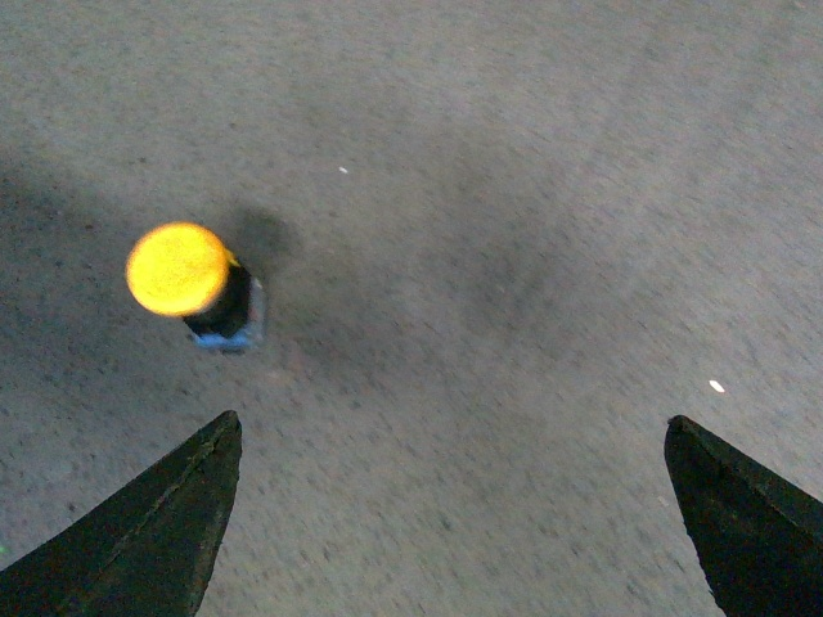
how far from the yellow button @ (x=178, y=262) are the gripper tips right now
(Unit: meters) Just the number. 0.130
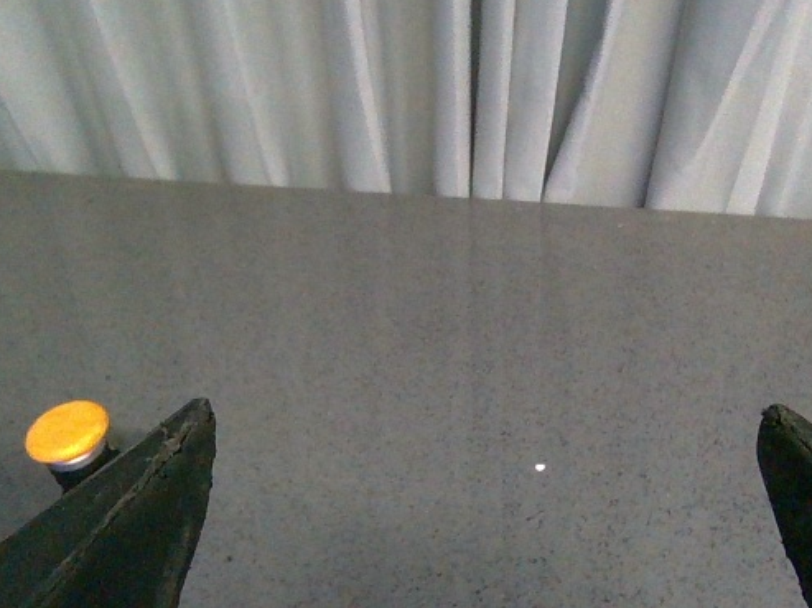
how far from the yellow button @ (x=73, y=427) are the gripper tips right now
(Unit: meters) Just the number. 0.287
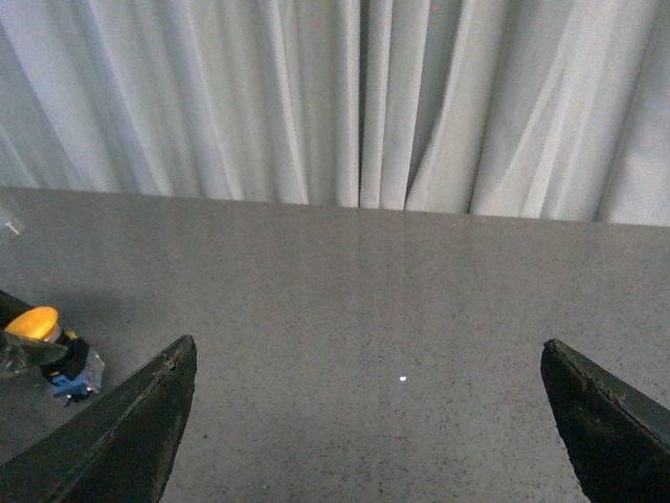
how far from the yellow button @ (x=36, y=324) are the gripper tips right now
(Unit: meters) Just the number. 0.322
